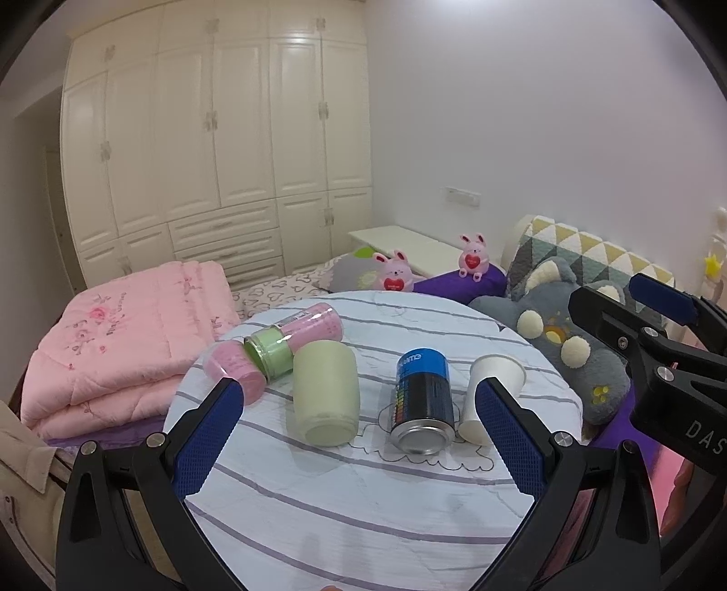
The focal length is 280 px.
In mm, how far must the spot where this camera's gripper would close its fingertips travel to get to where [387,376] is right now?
241

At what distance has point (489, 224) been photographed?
1256 millimetres

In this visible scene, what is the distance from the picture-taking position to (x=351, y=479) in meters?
0.230

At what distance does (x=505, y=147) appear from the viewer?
101.4 cm

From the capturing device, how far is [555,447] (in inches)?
2.29

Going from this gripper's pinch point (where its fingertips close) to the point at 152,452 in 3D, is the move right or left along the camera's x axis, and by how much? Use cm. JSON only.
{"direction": "left", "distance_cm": 5.8}

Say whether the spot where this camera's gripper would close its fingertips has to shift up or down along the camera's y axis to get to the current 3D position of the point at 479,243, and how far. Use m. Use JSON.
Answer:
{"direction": "up", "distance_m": 0.228}

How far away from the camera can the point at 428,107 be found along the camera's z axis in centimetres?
132.6

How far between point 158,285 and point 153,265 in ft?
2.410

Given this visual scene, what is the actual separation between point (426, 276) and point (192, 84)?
185.8 cm

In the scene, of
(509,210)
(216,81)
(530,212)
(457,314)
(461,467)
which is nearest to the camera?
(461,467)

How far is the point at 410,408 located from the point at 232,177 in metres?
1.840

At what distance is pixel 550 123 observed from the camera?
30.23 inches

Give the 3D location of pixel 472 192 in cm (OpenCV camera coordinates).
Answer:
(59.4, -55.0, 128.9)

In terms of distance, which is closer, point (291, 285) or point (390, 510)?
point (390, 510)

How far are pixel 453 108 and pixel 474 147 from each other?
0.875 feet

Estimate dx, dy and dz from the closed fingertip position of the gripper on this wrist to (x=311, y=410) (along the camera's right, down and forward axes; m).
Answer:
(-0.044, 0.071, 0.119)

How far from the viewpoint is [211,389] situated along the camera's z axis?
1.090 feet

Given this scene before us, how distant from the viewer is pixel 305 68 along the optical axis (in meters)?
1.438

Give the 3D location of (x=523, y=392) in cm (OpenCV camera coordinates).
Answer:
(21.8, 12.1, 30.6)

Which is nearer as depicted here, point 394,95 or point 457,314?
point 457,314

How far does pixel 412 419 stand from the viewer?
231mm

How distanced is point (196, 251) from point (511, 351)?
6.221ft

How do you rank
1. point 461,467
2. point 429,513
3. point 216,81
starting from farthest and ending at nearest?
point 216,81 → point 461,467 → point 429,513

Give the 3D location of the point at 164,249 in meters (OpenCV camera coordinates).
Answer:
(-1.295, -0.334, 1.541)

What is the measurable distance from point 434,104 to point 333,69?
86.6 centimetres

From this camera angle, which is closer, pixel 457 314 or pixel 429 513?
pixel 429 513
